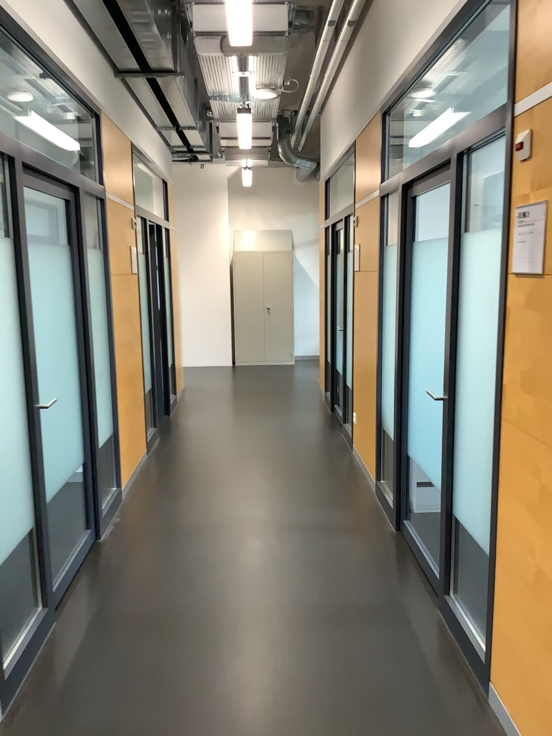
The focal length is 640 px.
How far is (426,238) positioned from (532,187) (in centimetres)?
262

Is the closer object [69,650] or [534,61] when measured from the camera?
[534,61]

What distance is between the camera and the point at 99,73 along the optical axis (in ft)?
13.4

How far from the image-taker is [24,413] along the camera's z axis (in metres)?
2.61

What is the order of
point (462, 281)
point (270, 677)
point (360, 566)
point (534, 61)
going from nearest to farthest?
point (534, 61) < point (270, 677) < point (462, 281) < point (360, 566)

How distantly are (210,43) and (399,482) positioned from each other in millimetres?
3071

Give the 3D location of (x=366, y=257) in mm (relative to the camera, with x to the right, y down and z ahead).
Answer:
(654, -801, 4619)

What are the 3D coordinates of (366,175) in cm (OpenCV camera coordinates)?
(65, -137, 456)

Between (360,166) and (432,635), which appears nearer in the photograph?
(432,635)

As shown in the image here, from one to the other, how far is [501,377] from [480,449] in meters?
0.54

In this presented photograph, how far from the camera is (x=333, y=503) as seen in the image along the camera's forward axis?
447 cm

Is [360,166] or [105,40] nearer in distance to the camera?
[105,40]

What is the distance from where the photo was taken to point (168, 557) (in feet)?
11.9

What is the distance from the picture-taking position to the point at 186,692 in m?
2.46

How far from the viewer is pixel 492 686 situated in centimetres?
226

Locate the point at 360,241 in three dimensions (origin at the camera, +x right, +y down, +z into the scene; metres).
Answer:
(0.63, -0.94, 4.79)

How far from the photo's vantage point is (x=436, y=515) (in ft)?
13.3

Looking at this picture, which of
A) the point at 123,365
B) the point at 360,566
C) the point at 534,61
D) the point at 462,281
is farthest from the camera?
the point at 123,365

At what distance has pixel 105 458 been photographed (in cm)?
413

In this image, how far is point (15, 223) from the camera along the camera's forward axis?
8.72 feet

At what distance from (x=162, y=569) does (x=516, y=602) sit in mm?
2003

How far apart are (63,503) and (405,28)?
3.25m

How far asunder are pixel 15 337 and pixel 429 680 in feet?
7.04
